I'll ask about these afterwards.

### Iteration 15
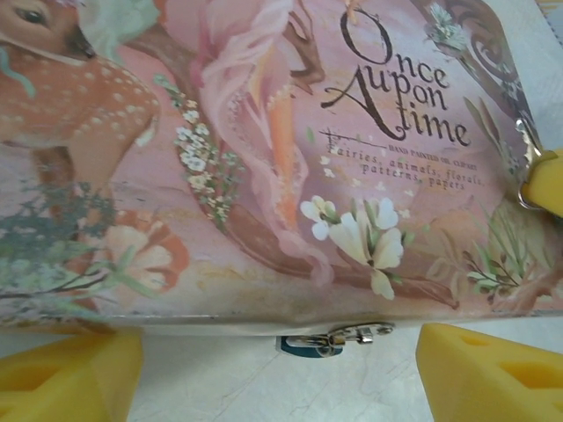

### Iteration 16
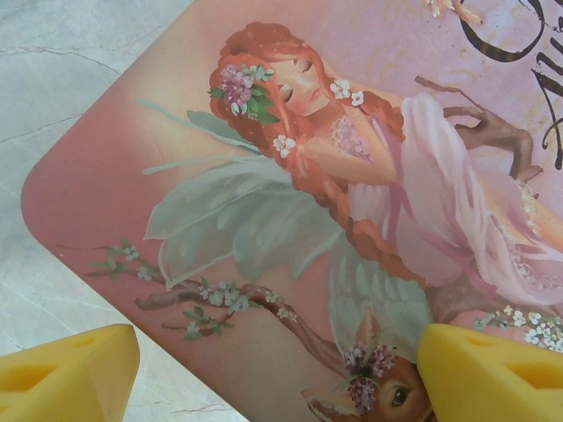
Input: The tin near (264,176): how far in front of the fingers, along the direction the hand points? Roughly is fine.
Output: 3 cm
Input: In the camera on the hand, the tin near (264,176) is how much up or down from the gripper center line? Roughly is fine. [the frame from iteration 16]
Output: up 4 cm
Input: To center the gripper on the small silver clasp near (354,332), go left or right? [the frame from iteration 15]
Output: right
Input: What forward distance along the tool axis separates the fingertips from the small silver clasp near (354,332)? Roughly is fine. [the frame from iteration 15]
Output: 1 cm
